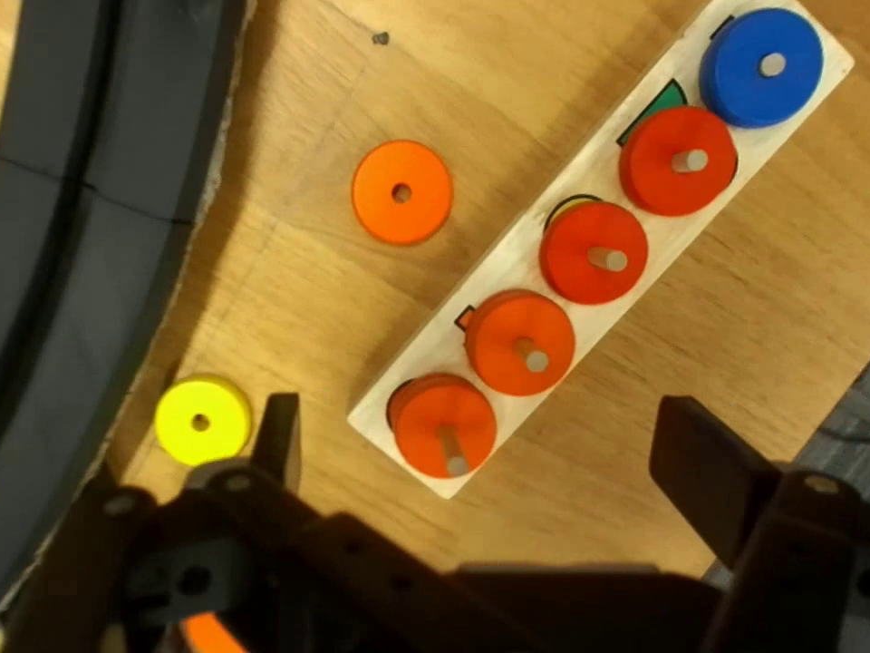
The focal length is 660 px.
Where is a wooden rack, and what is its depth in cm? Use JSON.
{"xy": [515, 263], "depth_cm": 24.4}
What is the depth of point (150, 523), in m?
0.106
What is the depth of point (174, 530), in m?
0.110
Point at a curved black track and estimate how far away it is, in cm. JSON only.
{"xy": [134, 182], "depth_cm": 20.5}
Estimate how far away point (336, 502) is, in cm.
27.7
